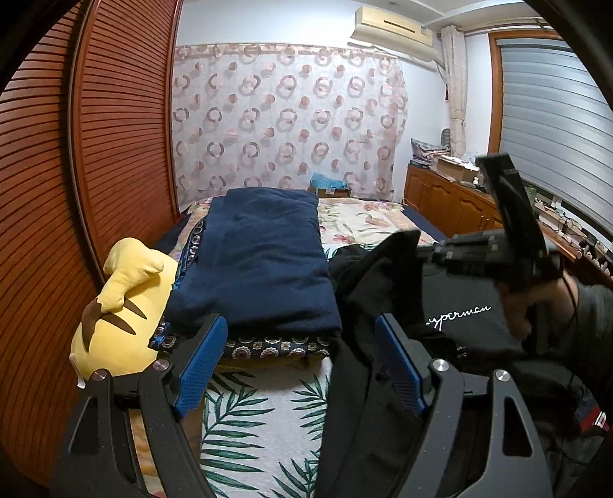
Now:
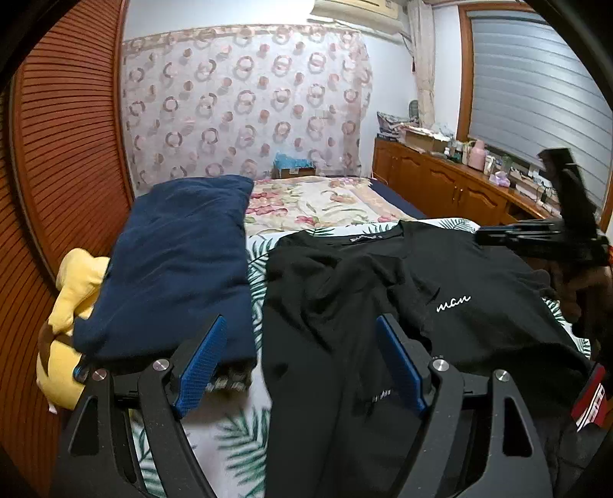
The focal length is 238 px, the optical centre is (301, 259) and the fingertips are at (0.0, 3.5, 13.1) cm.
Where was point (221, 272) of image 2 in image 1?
[312, 265]
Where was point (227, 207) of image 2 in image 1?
[308, 216]
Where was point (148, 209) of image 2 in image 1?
[228, 209]
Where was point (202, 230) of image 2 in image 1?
[291, 232]
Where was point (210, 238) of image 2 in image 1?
[299, 238]
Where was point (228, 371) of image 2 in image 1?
[316, 339]
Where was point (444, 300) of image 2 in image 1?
[468, 308]
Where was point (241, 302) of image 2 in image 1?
[326, 289]
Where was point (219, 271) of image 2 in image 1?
[310, 264]
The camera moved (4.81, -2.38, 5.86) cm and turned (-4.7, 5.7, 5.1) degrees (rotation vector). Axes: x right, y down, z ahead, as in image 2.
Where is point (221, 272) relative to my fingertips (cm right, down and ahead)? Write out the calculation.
Match in image 1: (312, 265)
Lens distortion: small
Without the rotation = (312, 265) rotated by (4.7, -5.7, -5.1) degrees = (288, 246)
Parallax in x = 288 - 221 = 67 px
Pixels from centre = 288 - 301 = -13 px
Depth = (focal length * move right - pixels from centre * move ahead) / parallax = (238 * 4.81 - (-13) * 5.86) / 67 = (1144.78 - (-76.18)) / 67 = 1220.96 / 67 = 18.2 cm
Right of the camera ≈ -6.4 cm
Down from the camera ≈ 1.1 cm
Offset = (right, down, depth) - fingertips = (-6.4, 1.1, 18.2) - (0.0, 3.5, 13.1) = (-6.4, -2.4, 5.1) cm
Between the fingers? no
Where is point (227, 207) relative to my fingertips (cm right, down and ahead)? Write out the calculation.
Match in image 1: (308, 216)
Lens distortion: too large to triangulate
Depth ≈ 22.4 cm
Right of the camera ≈ -7.3 cm
Down from the camera ≈ -5.2 cm
Offset = (right, down, depth) - fingertips = (-7.3, -5.2, 22.4) - (0.0, 3.5, 13.1) = (-7.3, -8.7, 9.3) cm
Between the fingers? no
